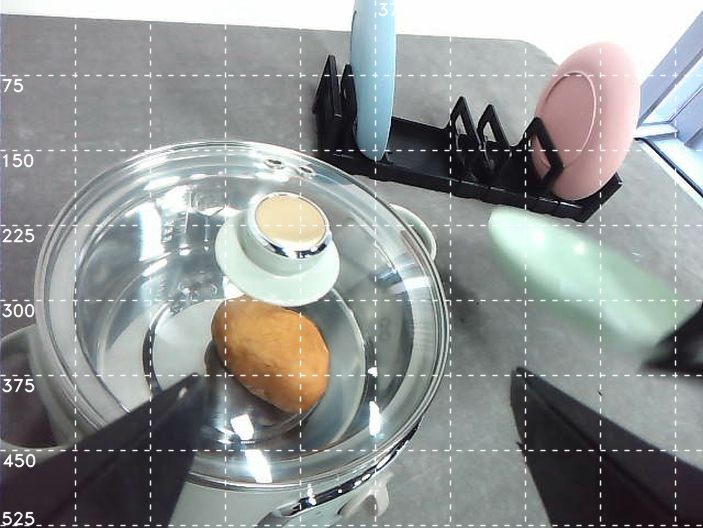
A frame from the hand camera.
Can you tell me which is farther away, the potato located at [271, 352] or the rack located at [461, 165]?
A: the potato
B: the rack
B: the rack
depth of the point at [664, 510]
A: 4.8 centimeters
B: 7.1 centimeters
B: 7.1 centimeters
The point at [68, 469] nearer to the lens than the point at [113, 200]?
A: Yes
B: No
A: Yes
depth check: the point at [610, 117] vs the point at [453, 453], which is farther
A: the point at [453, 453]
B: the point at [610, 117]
B: the point at [610, 117]
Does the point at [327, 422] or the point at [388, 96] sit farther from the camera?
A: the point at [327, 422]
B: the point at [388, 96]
B: the point at [388, 96]
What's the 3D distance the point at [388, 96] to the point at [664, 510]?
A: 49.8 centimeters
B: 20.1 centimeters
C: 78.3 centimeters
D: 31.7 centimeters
A: 49.8 centimeters
